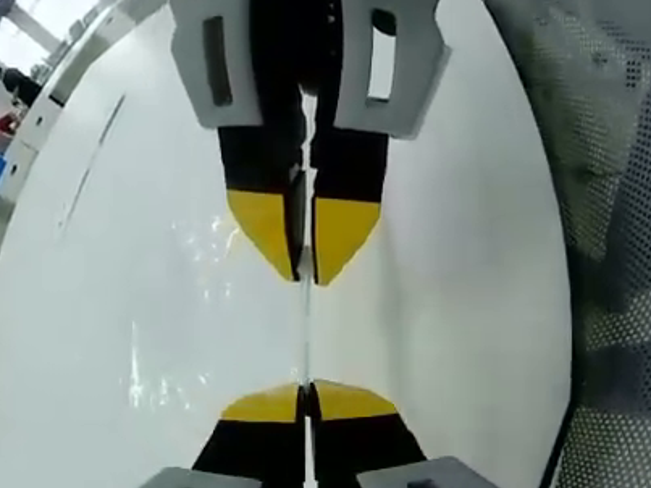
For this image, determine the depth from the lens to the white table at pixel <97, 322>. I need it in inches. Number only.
11.4

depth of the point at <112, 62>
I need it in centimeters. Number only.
71.6

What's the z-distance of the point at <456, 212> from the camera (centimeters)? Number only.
18.0

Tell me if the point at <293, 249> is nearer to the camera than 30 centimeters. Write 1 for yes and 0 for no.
1

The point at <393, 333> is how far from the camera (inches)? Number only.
6.8

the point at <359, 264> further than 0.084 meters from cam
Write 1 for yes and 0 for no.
1

